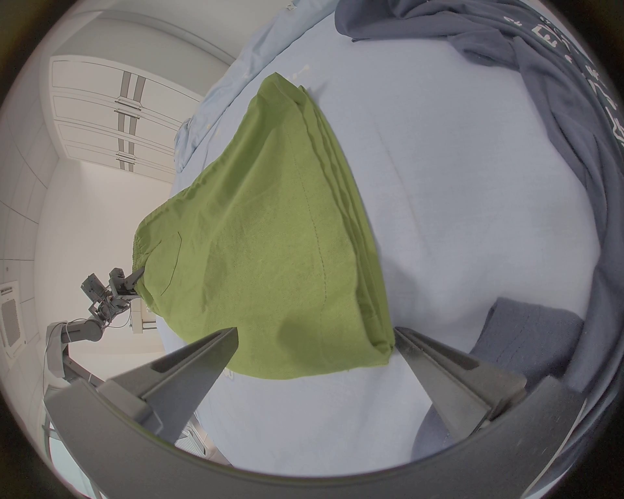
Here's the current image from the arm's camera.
Looking through the camera, pixel (440, 173) is about 3 inches away.
Between pixel (304, 403) and pixel (413, 322), the one closer to the camera is pixel (413, 322).
The photo places pixel (187, 200) at a depth of 9 inches.
Along the camera's viewing axis, pixel (336, 100) is 5 inches out.
